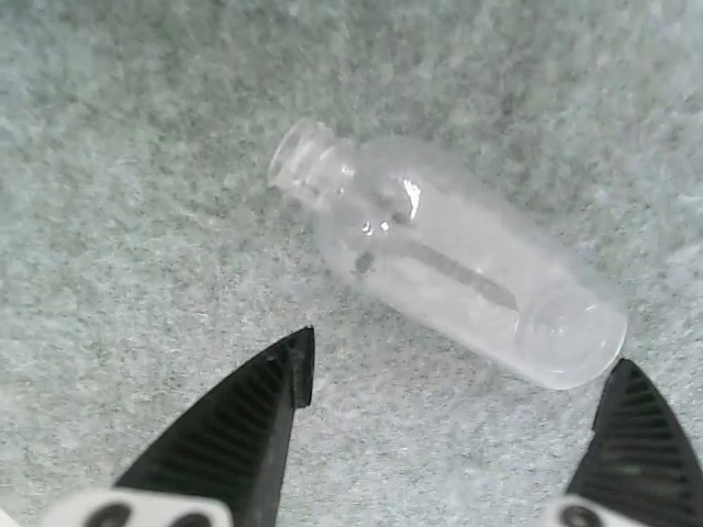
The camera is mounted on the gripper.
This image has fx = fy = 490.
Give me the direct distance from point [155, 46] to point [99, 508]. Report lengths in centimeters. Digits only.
9.7
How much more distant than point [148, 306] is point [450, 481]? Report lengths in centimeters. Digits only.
9.4
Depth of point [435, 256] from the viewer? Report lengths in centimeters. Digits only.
16.0
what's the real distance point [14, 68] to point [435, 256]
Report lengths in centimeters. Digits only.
12.1
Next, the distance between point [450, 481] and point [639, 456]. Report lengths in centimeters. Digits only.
18.8
